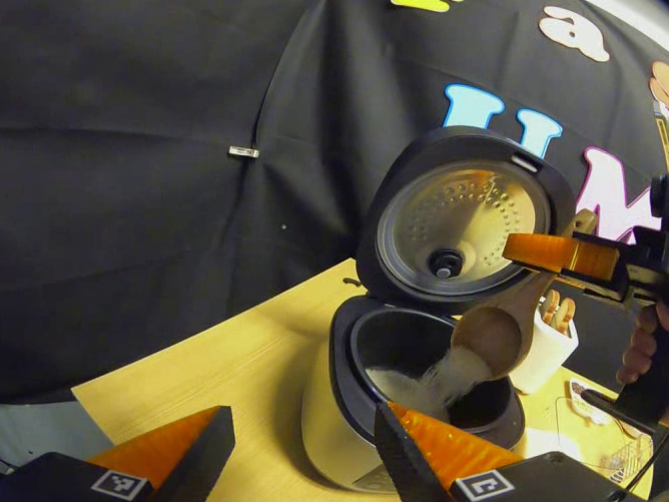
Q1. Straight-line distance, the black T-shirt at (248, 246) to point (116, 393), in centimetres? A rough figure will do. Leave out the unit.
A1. Not in the image

Q2. Which is farther out, point (246, 499) or point (258, 342)?
A2. point (258, 342)

Q3. So is point (333, 323) further from the camera than 50 centimeters, would you say? Yes or no?
A3. No

Q4. Locate the rice cooker with one point.
A4. (365, 379)

